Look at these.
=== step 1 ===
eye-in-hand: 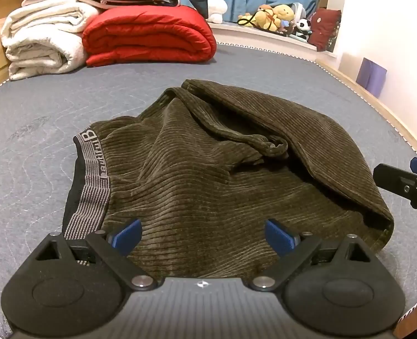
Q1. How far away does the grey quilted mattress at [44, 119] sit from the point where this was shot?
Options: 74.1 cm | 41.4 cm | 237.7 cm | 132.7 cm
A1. 41.4 cm

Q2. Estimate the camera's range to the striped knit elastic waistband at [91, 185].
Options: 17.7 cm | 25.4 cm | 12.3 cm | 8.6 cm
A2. 25.4 cm

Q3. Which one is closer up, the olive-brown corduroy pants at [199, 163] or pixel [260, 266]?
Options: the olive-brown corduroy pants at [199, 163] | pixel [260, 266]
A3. pixel [260, 266]

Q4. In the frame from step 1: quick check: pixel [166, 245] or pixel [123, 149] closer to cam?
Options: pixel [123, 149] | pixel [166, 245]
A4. pixel [166, 245]

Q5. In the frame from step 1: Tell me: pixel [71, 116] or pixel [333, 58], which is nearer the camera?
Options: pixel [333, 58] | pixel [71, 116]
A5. pixel [71, 116]

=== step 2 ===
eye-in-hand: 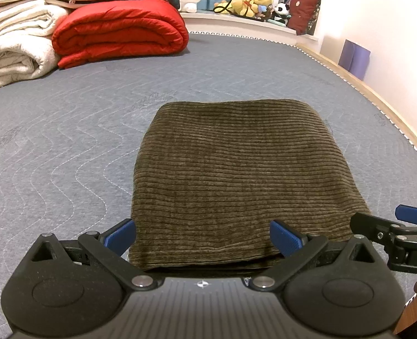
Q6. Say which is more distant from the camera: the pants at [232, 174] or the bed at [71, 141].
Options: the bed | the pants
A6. the bed

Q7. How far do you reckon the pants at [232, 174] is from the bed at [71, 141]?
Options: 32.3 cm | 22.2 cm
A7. 32.3 cm

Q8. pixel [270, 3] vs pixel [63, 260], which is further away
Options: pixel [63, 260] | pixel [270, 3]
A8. pixel [270, 3]

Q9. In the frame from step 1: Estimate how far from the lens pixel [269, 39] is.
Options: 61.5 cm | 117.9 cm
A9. 117.9 cm

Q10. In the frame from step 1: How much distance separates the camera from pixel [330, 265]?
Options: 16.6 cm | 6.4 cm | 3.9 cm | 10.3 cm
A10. 6.4 cm

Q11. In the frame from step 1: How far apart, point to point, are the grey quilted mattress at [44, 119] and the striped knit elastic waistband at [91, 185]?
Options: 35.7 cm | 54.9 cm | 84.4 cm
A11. 35.7 cm

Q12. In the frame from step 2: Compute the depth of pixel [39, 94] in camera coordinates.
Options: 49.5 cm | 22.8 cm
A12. 49.5 cm

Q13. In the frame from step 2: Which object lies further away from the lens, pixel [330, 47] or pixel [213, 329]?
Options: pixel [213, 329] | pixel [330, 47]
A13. pixel [330, 47]

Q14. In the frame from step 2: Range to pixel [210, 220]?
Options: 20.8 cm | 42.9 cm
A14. 20.8 cm

